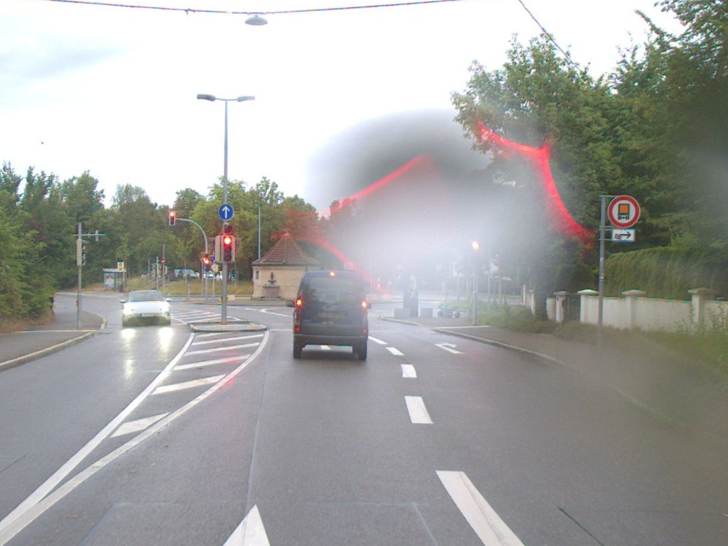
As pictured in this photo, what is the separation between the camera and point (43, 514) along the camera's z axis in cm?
674

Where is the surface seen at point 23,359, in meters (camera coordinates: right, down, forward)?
(-7.25, 1.76, 20.86)

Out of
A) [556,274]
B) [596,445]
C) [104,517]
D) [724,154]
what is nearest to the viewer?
[104,517]

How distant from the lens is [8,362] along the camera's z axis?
1983 cm

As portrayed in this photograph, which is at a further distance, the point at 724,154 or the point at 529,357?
the point at 529,357

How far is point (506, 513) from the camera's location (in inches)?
268

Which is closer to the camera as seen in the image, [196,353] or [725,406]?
[725,406]

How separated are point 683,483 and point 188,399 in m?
7.20

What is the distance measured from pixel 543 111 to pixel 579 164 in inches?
81.6

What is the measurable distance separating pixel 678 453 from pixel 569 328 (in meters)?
19.3

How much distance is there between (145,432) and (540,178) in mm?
23291

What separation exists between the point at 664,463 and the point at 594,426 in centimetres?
228

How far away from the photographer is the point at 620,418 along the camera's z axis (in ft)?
40.6

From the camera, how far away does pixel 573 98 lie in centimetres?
3933

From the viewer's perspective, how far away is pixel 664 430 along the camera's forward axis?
37.6 ft

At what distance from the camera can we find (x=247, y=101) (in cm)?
3754

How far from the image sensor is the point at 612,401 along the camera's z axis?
1414cm

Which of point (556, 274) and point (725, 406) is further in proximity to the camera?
point (556, 274)

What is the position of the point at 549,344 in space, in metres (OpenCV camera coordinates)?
(4.85, 1.79, 26.29)

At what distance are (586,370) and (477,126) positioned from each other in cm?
1520

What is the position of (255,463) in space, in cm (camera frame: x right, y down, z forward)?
(-94, 157, 854)

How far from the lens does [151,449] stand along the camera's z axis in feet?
30.8

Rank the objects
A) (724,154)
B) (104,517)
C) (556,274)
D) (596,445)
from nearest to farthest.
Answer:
(104,517) < (596,445) < (724,154) < (556,274)
